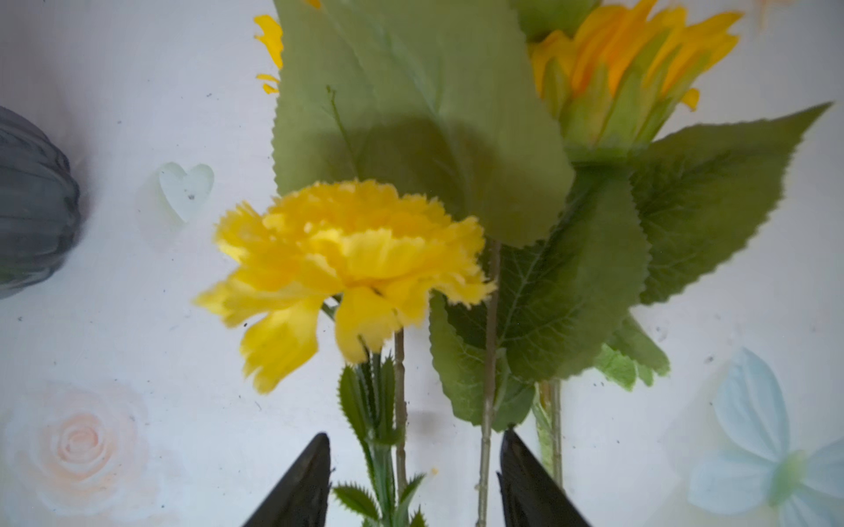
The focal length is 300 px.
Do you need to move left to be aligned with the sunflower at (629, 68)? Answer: No
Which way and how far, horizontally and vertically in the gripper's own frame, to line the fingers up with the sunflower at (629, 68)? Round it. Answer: Right by 0.06 meters, up by 0.10 meters
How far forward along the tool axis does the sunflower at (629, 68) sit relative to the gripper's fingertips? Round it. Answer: 0.04 meters
